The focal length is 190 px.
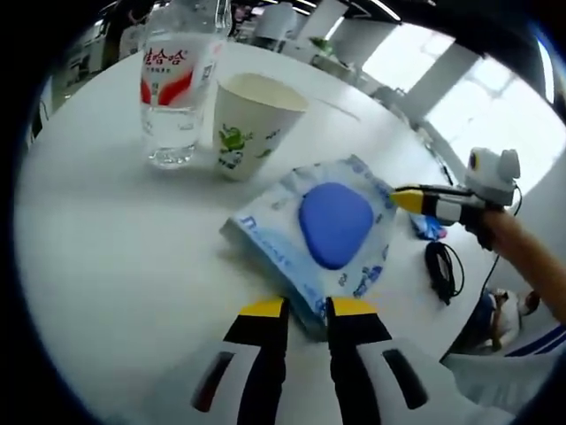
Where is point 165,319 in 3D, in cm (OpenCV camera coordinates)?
(-8.3, 6.2, 8.0)

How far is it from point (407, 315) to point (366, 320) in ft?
0.483

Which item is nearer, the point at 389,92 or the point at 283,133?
the point at 283,133

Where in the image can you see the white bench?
[115,238]

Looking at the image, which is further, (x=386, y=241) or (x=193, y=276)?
(x=386, y=241)

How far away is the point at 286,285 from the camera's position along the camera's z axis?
12.7 cm

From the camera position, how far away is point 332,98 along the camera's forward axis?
1.497 ft

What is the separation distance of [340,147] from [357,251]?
0.617 feet

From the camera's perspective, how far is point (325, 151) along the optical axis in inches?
10.12

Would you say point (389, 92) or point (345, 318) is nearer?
point (345, 318)

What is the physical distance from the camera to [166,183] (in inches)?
4.89

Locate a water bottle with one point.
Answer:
[177, 85]

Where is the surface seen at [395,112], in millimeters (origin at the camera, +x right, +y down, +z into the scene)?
(1044, -1163, 1647)

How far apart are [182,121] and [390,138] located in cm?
59.1

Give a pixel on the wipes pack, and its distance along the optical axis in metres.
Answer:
(318,235), 0.156 metres

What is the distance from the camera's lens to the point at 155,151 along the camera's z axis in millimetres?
113

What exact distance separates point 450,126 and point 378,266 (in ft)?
8.961

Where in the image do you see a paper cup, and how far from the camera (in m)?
(249,125), 0.110 m

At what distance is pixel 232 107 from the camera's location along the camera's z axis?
0.322 ft

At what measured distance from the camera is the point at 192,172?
0.142 m

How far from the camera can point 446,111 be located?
5.500ft
